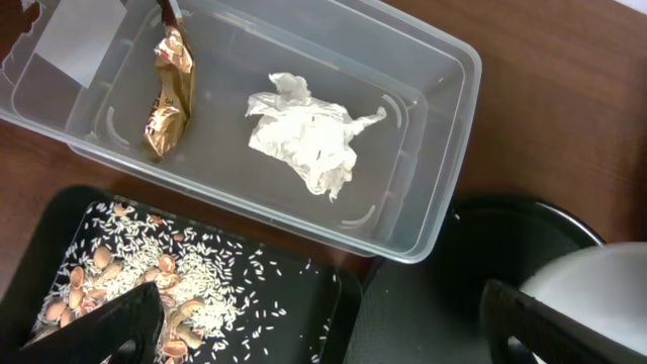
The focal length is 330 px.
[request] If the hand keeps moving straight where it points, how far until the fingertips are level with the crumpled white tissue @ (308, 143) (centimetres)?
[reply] Around 21.2 cm
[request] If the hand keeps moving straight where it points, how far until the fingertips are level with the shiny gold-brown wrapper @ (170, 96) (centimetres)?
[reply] Around 22.5 cm
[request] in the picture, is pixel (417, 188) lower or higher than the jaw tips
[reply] Higher
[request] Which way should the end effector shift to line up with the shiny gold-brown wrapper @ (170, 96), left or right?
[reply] Left
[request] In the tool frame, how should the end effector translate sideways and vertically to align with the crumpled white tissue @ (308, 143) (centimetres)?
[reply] Left 1.4 cm / down 2.6 cm
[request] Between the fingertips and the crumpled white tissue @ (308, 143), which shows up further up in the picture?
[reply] The crumpled white tissue @ (308, 143)
